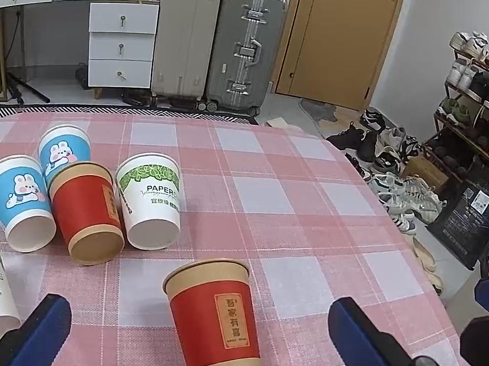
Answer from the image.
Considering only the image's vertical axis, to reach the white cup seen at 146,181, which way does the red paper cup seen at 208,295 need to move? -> up
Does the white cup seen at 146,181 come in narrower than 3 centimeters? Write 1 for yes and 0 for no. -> 0
